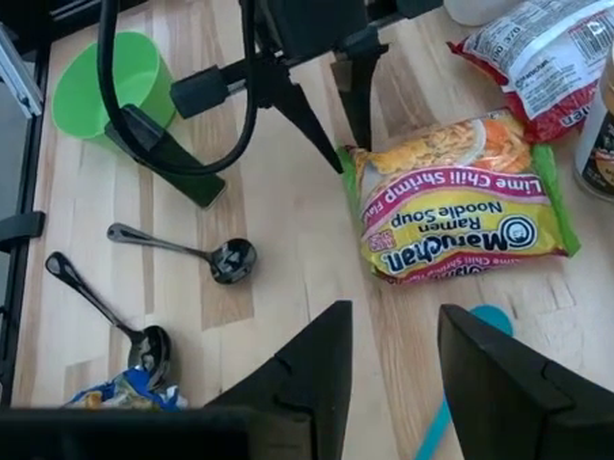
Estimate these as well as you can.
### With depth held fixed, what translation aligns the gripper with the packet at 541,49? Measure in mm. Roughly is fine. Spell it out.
right one hundred twelve millimetres, up seventy-seven millimetres

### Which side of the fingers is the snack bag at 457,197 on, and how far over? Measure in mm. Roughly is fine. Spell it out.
right fifty-two millimetres

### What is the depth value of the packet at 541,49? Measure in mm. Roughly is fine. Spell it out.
two hundred ninety-four millimetres

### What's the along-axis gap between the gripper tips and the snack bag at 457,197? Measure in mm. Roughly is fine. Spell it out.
one hundred seventy-five millimetres

